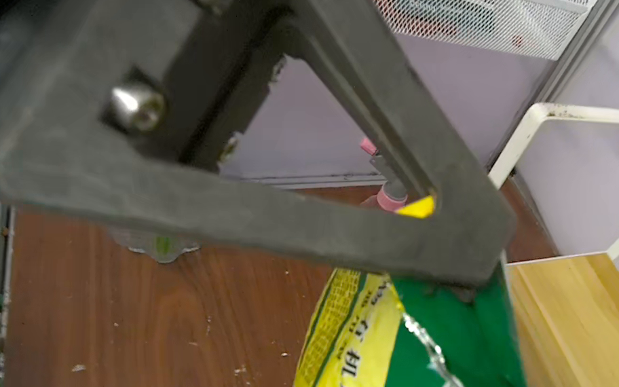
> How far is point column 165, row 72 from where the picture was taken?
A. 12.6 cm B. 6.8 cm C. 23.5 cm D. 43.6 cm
B
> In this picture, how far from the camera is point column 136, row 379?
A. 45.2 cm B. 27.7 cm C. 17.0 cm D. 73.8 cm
A
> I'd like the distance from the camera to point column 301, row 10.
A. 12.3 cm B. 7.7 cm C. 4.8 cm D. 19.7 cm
B
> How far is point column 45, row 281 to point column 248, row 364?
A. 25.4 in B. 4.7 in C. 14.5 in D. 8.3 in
D
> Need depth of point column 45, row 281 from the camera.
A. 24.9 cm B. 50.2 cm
B
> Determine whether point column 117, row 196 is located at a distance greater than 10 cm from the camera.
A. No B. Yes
A
